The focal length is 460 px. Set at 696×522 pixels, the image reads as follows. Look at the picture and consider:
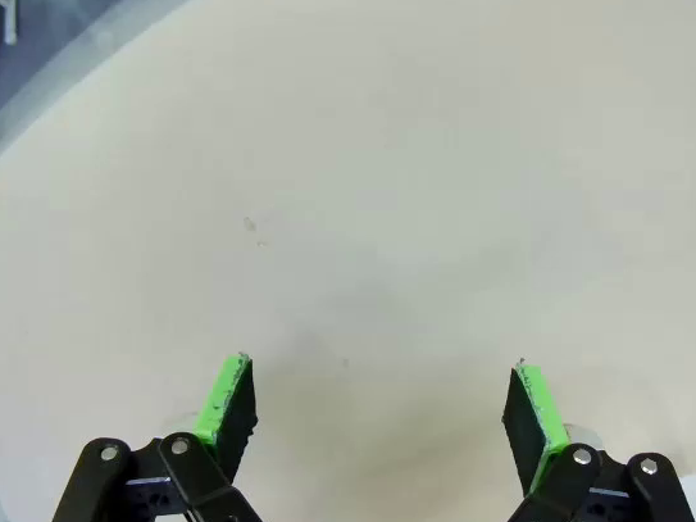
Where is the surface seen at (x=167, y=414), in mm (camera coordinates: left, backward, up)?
(108, -253, -91)

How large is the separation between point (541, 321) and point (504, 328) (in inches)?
0.80

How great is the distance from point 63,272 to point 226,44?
18.6 centimetres

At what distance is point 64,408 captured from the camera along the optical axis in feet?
0.872

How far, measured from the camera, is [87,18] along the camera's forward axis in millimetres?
1196

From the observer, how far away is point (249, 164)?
0.258 m

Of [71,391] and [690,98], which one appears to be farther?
[71,391]

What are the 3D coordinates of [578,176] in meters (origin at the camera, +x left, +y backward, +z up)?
(-0.125, -0.228, 0.046)

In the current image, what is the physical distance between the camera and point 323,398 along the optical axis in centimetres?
23.9

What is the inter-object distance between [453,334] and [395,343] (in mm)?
30

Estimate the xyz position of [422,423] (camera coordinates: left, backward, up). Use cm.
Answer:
(-3.8, -23.0, -8.5)

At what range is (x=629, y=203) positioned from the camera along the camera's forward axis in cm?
22.2

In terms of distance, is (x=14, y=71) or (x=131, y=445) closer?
(x=131, y=445)

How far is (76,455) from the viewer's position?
0.262m

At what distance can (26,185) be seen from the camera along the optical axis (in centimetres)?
28.8

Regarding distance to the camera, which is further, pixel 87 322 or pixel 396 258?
pixel 87 322

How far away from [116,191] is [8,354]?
6.15 inches

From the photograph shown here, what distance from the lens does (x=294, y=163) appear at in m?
0.254

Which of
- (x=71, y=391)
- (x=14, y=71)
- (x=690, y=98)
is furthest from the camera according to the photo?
(x=14, y=71)

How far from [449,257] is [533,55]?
130 mm

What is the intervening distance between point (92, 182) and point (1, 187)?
0.349 ft

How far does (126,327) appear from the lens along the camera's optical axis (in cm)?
26.2

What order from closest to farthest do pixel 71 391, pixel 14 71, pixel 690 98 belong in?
pixel 690 98
pixel 71 391
pixel 14 71
